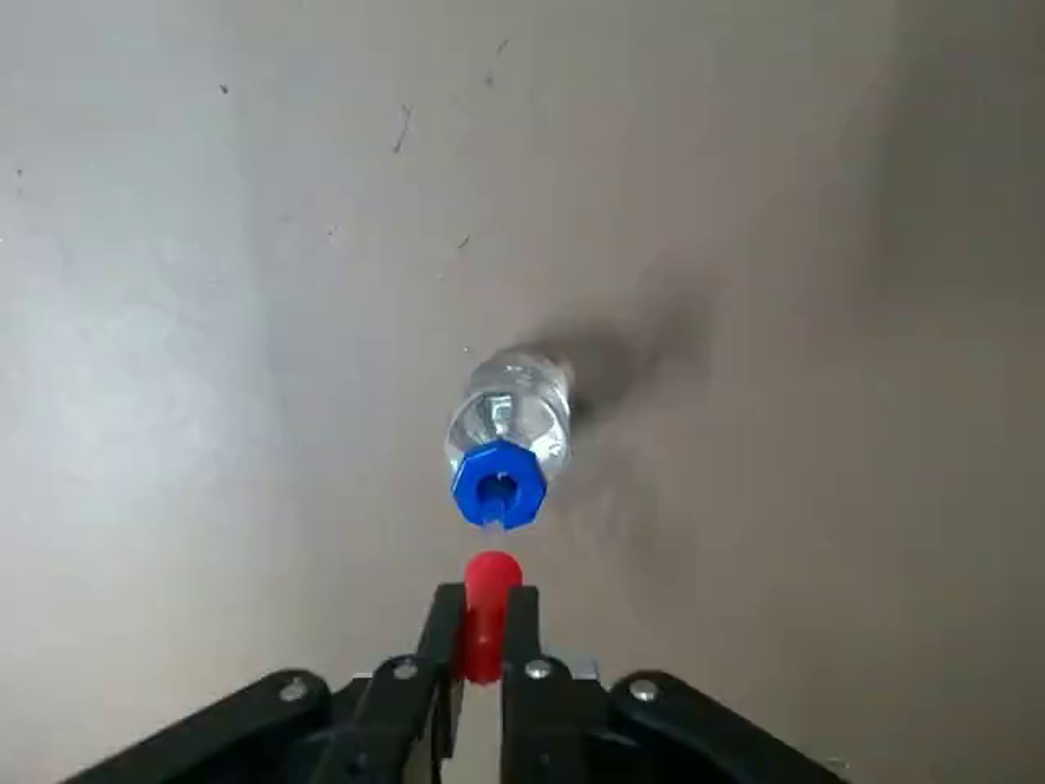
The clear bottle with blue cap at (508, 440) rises 10.5cm from the floor.
